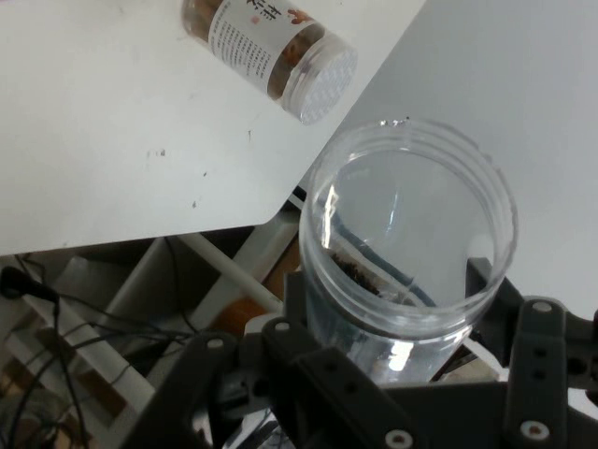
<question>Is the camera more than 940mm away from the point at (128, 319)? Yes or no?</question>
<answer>Yes</answer>
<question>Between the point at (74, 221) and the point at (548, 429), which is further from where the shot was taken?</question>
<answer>point at (74, 221)</answer>
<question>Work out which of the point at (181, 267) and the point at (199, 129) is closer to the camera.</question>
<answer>point at (199, 129)</answer>
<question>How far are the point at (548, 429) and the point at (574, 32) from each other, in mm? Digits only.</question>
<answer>1004</answer>
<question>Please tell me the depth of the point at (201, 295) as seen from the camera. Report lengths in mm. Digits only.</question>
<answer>1458</answer>
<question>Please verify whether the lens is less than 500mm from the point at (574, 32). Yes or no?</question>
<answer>No</answer>
